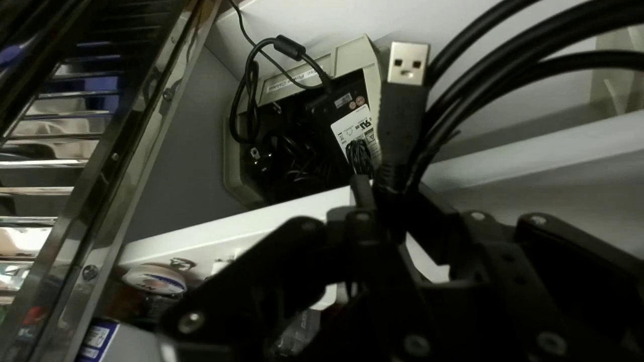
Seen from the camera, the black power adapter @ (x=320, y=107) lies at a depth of 40.7 cm.
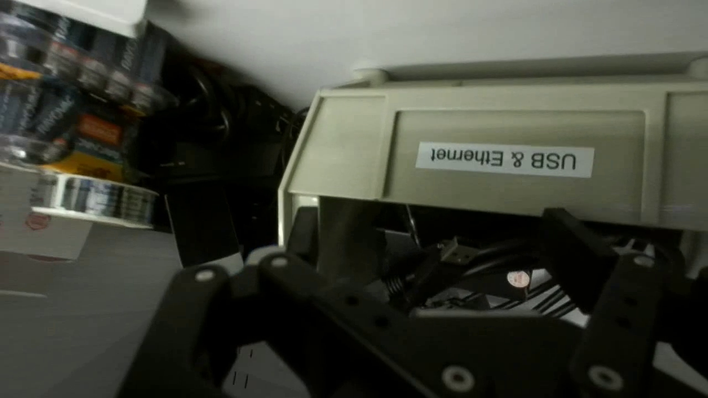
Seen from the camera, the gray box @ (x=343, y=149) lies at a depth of 21.6 cm.
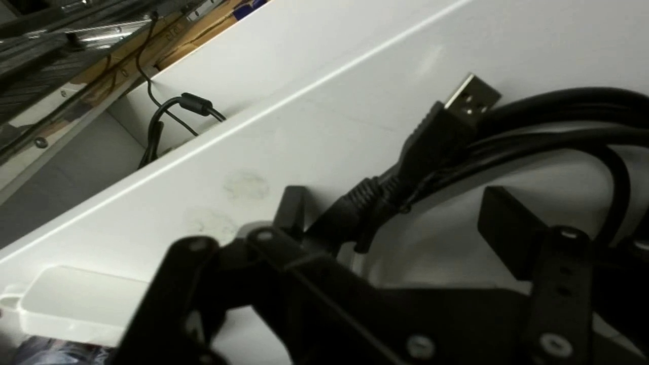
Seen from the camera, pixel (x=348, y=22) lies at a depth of 40.5 cm.
